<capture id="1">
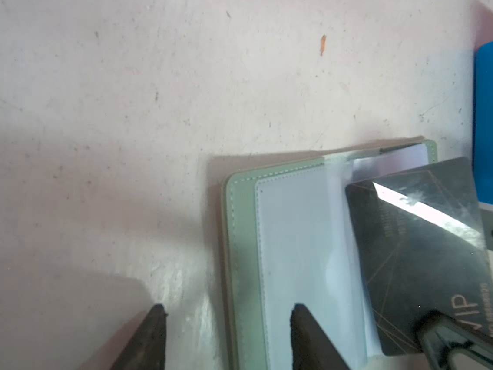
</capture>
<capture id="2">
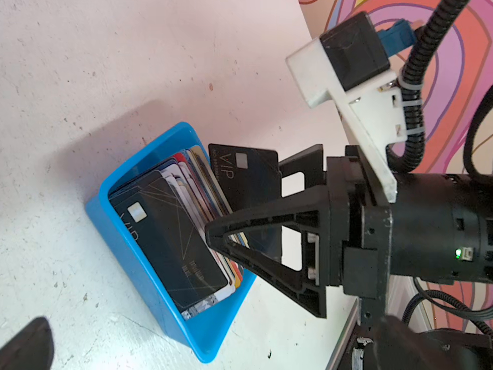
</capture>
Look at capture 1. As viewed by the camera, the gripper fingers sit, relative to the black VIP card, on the left.
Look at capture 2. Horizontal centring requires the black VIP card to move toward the right.
